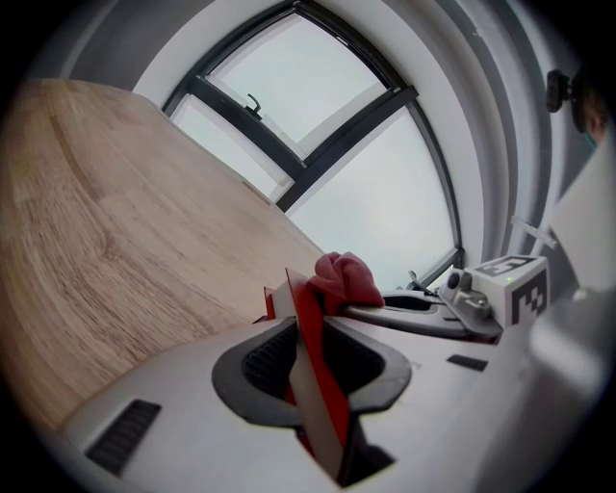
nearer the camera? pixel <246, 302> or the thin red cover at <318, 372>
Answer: thin red cover at <318, 372>
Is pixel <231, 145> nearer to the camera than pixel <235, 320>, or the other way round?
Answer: pixel <235, 320>
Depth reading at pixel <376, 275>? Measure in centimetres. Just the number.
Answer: 123.5
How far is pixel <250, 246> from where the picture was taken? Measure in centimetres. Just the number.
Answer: 23.0
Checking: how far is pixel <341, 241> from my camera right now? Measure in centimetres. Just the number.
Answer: 102.9
